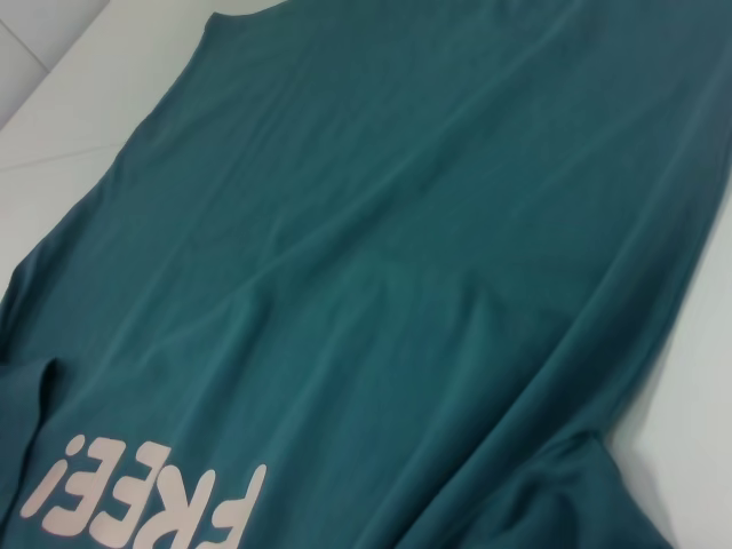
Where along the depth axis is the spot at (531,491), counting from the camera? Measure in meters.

0.243

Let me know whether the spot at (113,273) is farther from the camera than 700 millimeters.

No.

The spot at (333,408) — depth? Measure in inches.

12.5

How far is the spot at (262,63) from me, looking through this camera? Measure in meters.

0.620

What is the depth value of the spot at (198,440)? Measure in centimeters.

35.1

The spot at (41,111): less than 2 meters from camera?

Yes.

